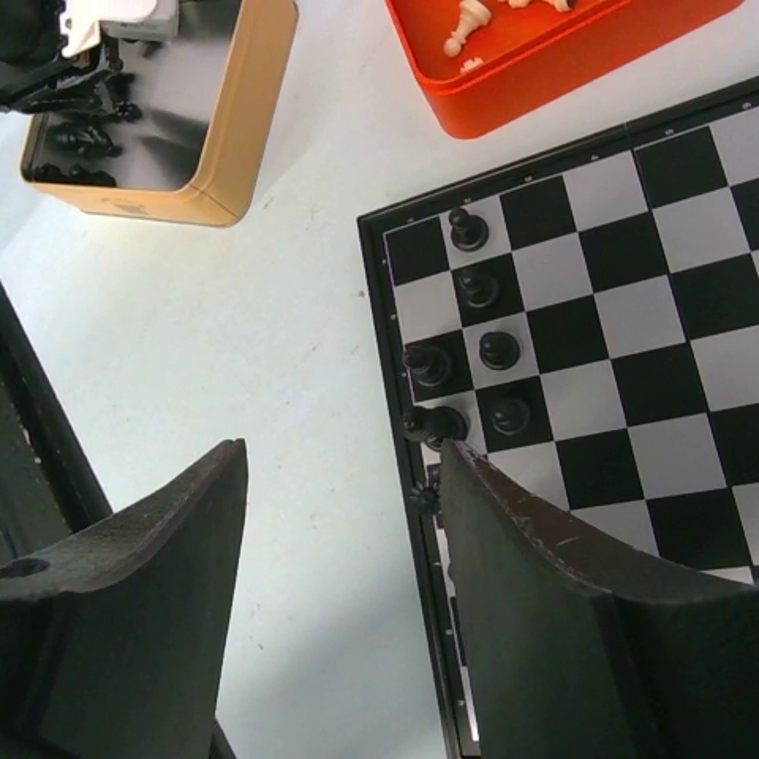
Centring the small black pawn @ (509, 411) horizontally in the frame: does it need to travel right or left?
Left

In this photo, is the gripper on the left or the right side of the black chessman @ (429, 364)?
Left

Does pushing the gripper 9 inches ahead make its fingertips undershoot the small black pawn? Yes or no?
No

